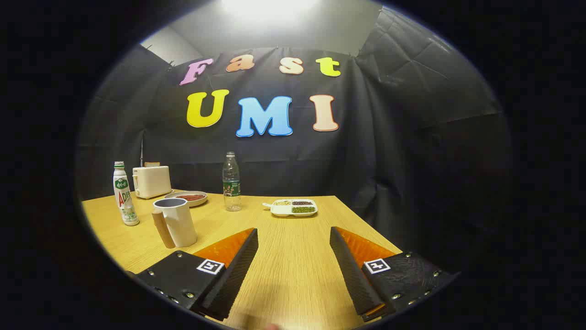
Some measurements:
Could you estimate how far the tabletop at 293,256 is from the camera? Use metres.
About 0.223 m.
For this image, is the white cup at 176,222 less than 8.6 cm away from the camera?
No.
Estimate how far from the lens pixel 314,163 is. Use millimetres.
About 812 mm.
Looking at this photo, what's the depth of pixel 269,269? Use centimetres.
About 18.2 cm.
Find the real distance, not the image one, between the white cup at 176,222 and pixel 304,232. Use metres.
About 0.281 m.
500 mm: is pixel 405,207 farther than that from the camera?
Yes.
